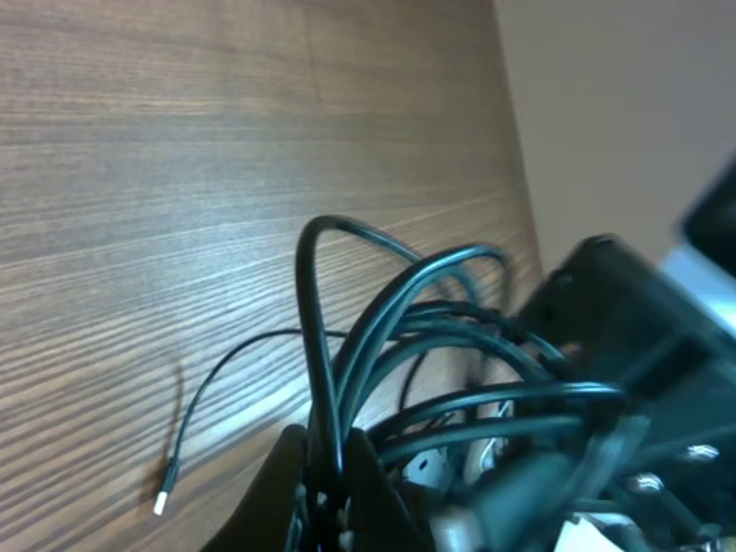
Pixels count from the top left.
Prompt: How far does the surface at (x=499, y=175) lie from the point of view of this shot, in cm? Reply in plain English.
Response: From where the picture was taken, the surface at (x=499, y=175) is about 76.3 centimetres away.

Prompt: Depth reading at the surface at (x=203, y=201), in cm? Reply in plain English.
Response: The surface at (x=203, y=201) sits 35.7 centimetres from the camera.

Prompt: Of the surface at (x=86, y=396) and the surface at (x=690, y=393), which has the smaller depth? Reply in plain English.
Response: In this photo, of the surface at (x=86, y=396) and the surface at (x=690, y=393), the one closer to the camera is the surface at (x=690, y=393).

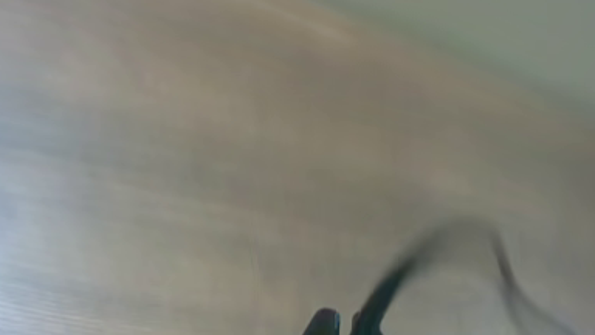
Prompt: How far does the surface at (x=61, y=2) lie from the point of view of this shot, in cm? Reply in plain English.
Response: From where the picture was taken, the surface at (x=61, y=2) is about 41.0 centimetres away.

Prompt: Depth reading at the surface at (x=254, y=50), in cm? Reply in plain English.
Response: The surface at (x=254, y=50) sits 45.4 centimetres from the camera.

Prompt: Of the surface at (x=220, y=262) and the surface at (x=509, y=217), which has the smaller depth? Reply in plain English.
Response: In this photo, of the surface at (x=220, y=262) and the surface at (x=509, y=217), the one closer to the camera is the surface at (x=220, y=262).

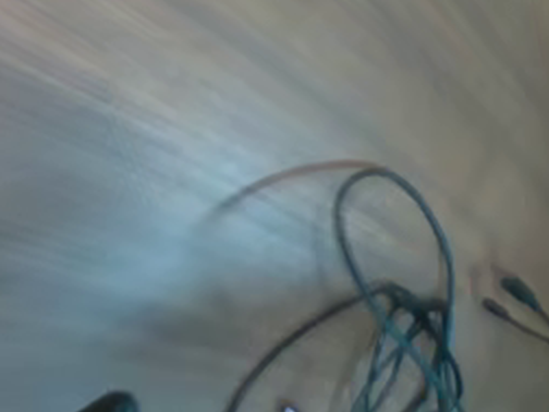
Prompt: How far does the surface at (x=57, y=336) lie from the point of view of this shot, in cm? Reply in plain English.
Response: From where the picture was taken, the surface at (x=57, y=336) is about 30.3 centimetres away.

Prompt: Depth reading at the surface at (x=155, y=310), in cm? Reply in plain English.
Response: The surface at (x=155, y=310) sits 33.1 centimetres from the camera.

Prompt: Of the surface at (x=458, y=201) and the surface at (x=70, y=188), which has the smaller depth? Reply in plain English.
Response: In this photo, of the surface at (x=458, y=201) and the surface at (x=70, y=188), the one closer to the camera is the surface at (x=70, y=188).

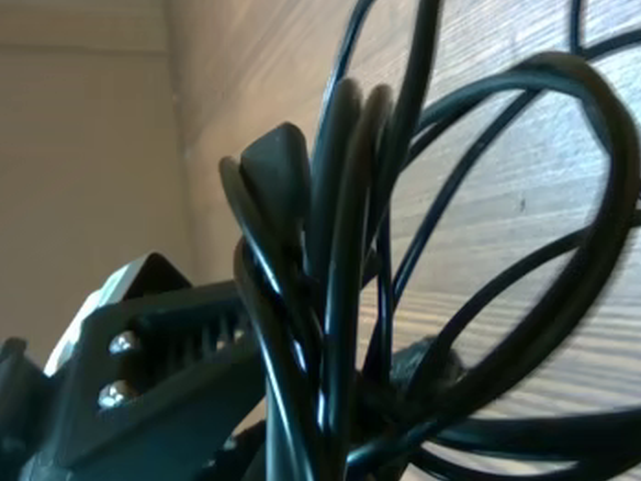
Prompt: How far does the surface at (x=149, y=8) lie from the point of view of this shot, in cm? Reply in plain English.
Response: From where the picture was taken, the surface at (x=149, y=8) is about 96.7 centimetres away.

Prompt: Depth reading at the surface at (x=439, y=224), in cm? Reply in plain English.
Response: The surface at (x=439, y=224) sits 38.0 centimetres from the camera.

Prompt: Of the surface at (x=96, y=314) and the surface at (x=33, y=213), which has the smaller depth? Reply in plain English.
Response: In this photo, of the surface at (x=96, y=314) and the surface at (x=33, y=213), the one closer to the camera is the surface at (x=96, y=314).

